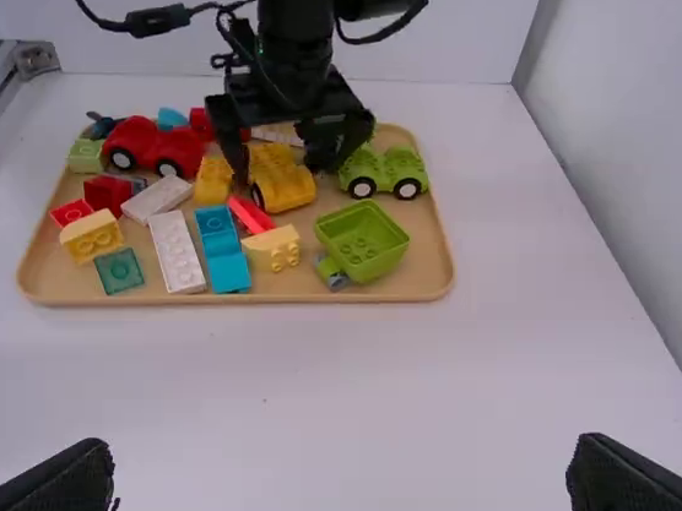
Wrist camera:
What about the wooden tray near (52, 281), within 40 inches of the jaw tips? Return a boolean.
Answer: true
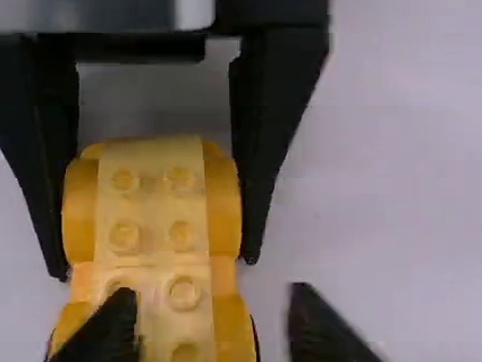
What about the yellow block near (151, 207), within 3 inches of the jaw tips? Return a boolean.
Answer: true
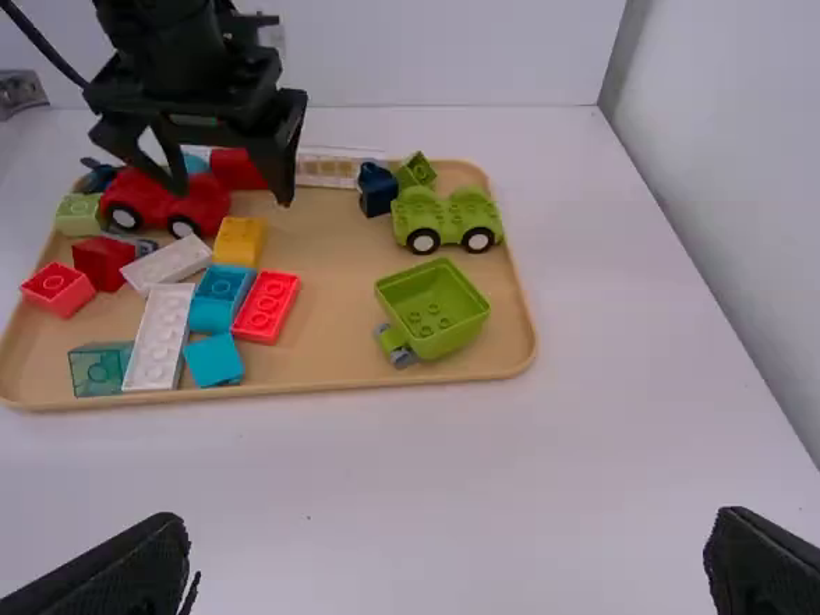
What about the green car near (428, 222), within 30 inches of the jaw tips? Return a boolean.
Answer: true
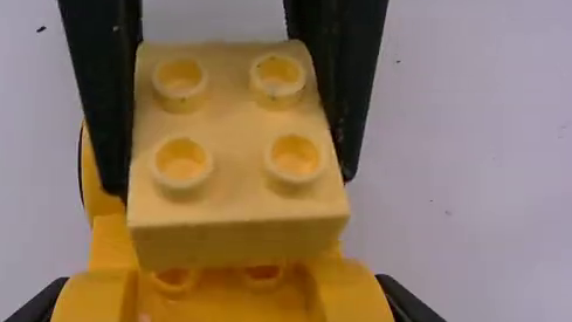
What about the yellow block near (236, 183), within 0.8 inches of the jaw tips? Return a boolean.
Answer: false
